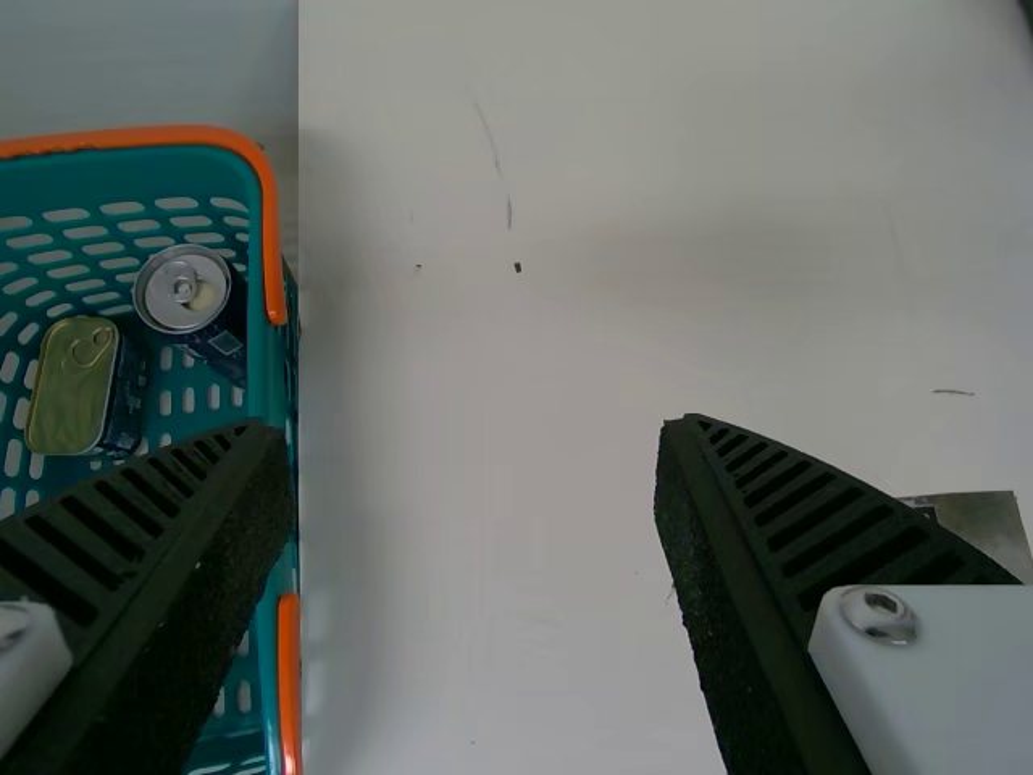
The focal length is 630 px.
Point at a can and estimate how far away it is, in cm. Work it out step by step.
Pixel: (188, 291)
Opposite edges: (179, 348), (233, 267)
Apparent span = √((233 − 179)² + (348 − 267)²) = 97 px
Real span ≈ 5.4 cm
Distance from the camera = focal length × real span ÷ apparent span = 630 × 5.4 ÷ 97 = 35.1 cm
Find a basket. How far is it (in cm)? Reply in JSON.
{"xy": [94, 201], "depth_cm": 37.2}
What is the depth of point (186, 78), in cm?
48.3
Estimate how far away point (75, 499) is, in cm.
8.7
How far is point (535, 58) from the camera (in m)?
0.41
